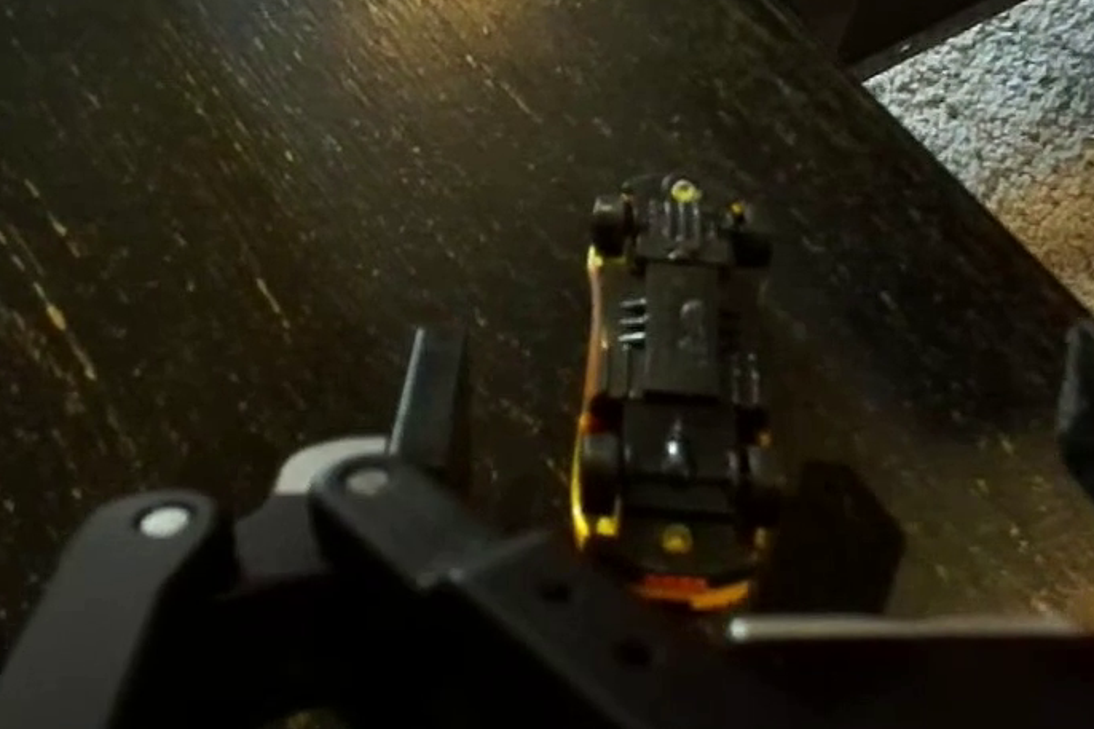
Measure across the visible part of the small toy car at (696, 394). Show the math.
Physical size ≈ 2.8 cm
Edge pixels: (582, 386), (760, 399)
Apparent size = √((760 − 582)² + (399 − 386)²) = 178 px
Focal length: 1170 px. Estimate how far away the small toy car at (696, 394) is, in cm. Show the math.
Distance = focal length × physical size ÷ apparent size = 1170 × 2.8 ÷ 178 = 18.4 cm
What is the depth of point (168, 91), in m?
0.225
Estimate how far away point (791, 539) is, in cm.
19.1
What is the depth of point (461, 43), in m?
0.234
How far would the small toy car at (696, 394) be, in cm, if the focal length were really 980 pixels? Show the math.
Distance = focal length × physical size ÷ apparent size = 980 × 2.8 ÷ 178 = 15.4 cm
